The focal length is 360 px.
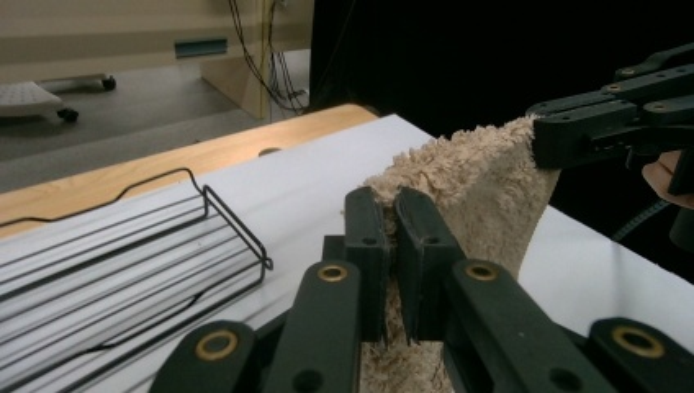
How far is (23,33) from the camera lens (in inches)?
40.49

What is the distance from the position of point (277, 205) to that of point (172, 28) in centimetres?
119.7

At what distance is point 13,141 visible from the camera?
1.338 meters

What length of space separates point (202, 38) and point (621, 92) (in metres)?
1.510

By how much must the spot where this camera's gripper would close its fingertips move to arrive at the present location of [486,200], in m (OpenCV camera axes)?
(0.044, -0.006, 0.023)

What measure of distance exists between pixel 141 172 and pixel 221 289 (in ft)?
0.743

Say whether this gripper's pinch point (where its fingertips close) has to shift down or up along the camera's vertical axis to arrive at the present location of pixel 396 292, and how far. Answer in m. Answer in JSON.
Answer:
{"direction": "down", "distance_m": 0.018}

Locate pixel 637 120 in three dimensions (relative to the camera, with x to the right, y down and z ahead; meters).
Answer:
(0.117, -0.031, 0.143)

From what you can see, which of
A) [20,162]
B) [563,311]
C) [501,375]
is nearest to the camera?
[501,375]

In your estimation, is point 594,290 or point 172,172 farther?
point 172,172

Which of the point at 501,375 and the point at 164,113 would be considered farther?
the point at 164,113

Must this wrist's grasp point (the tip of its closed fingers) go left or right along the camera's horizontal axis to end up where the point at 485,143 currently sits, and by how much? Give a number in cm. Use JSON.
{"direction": "right", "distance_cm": 4.4}

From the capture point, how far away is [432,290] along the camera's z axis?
78mm

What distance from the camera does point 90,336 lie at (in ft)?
0.887

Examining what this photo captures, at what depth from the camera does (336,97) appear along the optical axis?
159.3 cm

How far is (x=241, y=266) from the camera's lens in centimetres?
34.4

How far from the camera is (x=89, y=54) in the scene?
115.8 centimetres

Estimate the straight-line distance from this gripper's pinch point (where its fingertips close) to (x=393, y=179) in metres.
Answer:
0.017

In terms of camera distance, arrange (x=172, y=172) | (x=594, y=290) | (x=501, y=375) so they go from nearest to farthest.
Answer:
(x=501, y=375) < (x=594, y=290) < (x=172, y=172)

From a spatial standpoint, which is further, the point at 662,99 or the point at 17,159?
the point at 17,159

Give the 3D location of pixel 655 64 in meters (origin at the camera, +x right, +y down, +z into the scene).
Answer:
(0.148, -0.064, 0.170)

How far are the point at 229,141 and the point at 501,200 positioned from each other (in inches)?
18.48

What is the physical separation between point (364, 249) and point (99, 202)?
427 millimetres

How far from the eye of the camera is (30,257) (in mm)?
314

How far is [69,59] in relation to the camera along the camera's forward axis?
1.130 meters

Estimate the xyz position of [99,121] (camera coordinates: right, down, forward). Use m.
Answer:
(-1.077, -0.325, 1.527)

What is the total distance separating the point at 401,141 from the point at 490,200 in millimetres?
464
